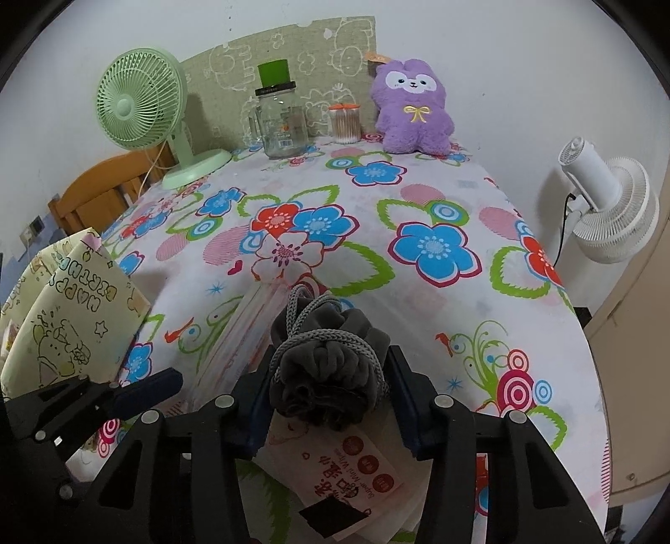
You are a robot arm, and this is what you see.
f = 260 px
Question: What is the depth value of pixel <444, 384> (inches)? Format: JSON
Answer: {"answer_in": 5.2}

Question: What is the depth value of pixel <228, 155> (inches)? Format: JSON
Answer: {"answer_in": 19.0}

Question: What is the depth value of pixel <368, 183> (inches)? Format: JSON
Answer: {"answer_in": 12.0}

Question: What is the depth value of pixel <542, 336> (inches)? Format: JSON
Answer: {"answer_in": 5.4}

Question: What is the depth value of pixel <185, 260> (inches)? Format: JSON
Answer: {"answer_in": 9.6}

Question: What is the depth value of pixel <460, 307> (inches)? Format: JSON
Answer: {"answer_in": 6.5}

